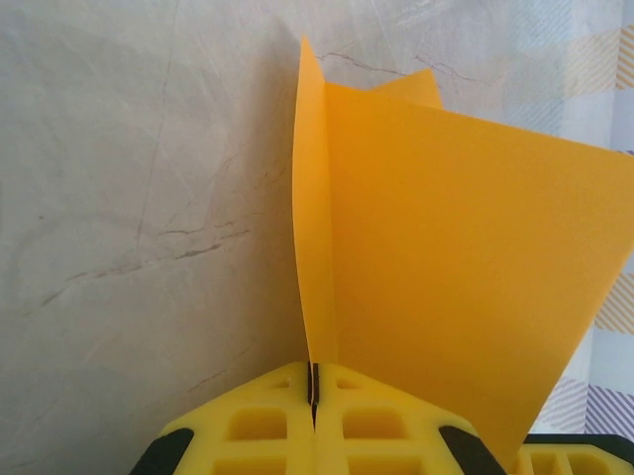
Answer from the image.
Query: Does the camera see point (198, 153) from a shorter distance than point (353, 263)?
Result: yes
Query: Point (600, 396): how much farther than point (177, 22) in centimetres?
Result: about 47.9 cm
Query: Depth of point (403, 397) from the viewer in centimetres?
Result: about 7.2 cm
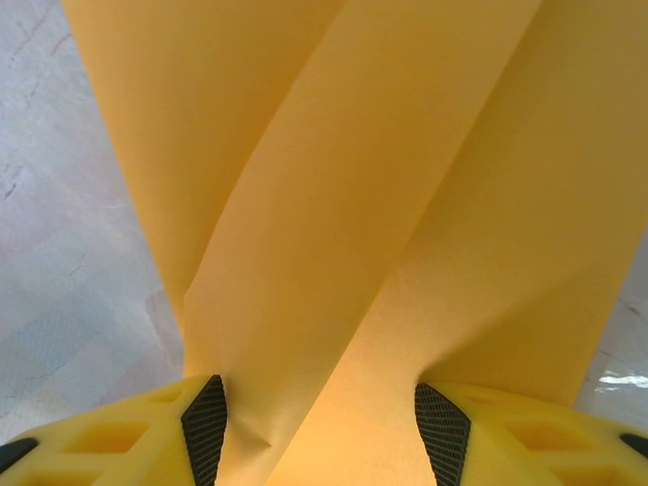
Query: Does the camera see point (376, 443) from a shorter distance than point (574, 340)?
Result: no
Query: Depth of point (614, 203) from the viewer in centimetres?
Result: about 5.6 cm
